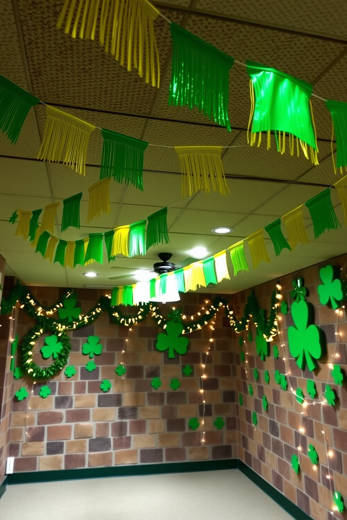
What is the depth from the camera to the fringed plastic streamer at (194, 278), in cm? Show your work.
Edges: (191, 263), (196, 290)
Physical size across the line of sight ~ 15.7 cm
Size in pixels = sqrt((196 - 191)**2 + (290 - 263)**2) = 27 px
Focal length ~ 380 px
Depth = focal length * physical size / size in pixels = 380 * 15.7 / 27 = 221.0 cm
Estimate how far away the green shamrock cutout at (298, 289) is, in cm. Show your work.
Edges: (298, 277), (298, 301)
Physical size across the line of sight ~ 21.5 cm
Size in pixels = 301 - 277 = 24 px
Depth = focal length * physical size / size in pixels = 380 * 21.5 / 24 = 340.4 cm
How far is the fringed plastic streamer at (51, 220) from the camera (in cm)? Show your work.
Edges: (58, 202), (51, 234)
Physical size across the line of sight ~ 13.7 cm
Size in pixels = sqrt((58 - 51)**2 + (234 - 202)**2) = 33 px
Depth = focal length * physical size / size in pixels = 380 * 13.7 / 33 = 157.8 cm
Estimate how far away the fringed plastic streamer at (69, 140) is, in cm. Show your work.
Edges: (61, 110), (49, 162)
Physical size across the line of sight ~ 13.2 cm
Size in pixels = sqrt((61 - 49)**2 + (162 - 110)**2) = 53 px
Depth = focal length * physical size / size in pixels = 380 * 13.2 / 53 = 94.6 cm
